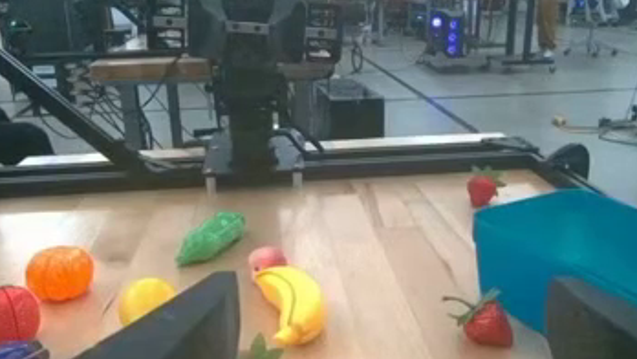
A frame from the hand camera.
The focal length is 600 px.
the spot at pixel <418, 310> z distance from camera:
464 millimetres
the spot at pixel <414, 209> distance from the spot at pixel <407, 10>:
4464 millimetres
lens-to-spot at pixel <491, 35> distance:
4821 millimetres
the spot at pixel <43, 17> distance to camera:
2113 millimetres
the spot at pixel <610, 334> or the spot at pixel <390, 293> nearer camera:
The spot at pixel <610, 334>
d(the spot at pixel <610, 334>, the spot at pixel <418, 310>):
391 millimetres
dist the spot at pixel <43, 17> to the spot at pixel <390, 293>:
2022 millimetres
